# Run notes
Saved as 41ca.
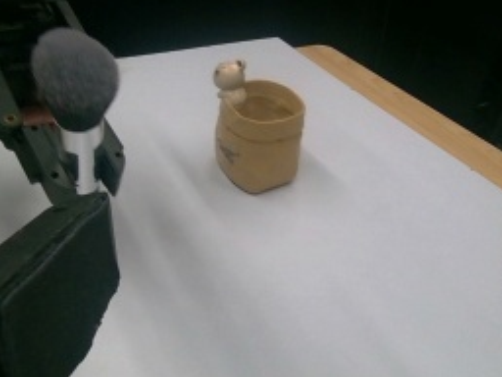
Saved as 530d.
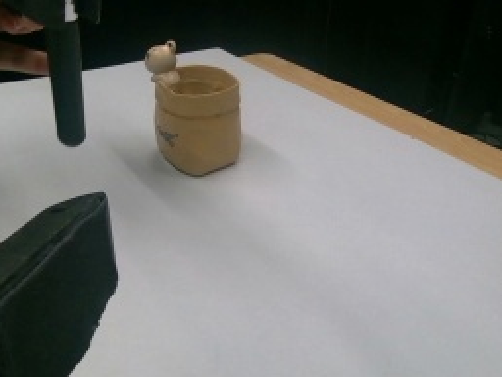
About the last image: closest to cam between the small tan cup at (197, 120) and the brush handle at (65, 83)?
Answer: Between the small tan cup at (197, 120) and the brush handle at (65, 83), the one closer to the camera is the brush handle.
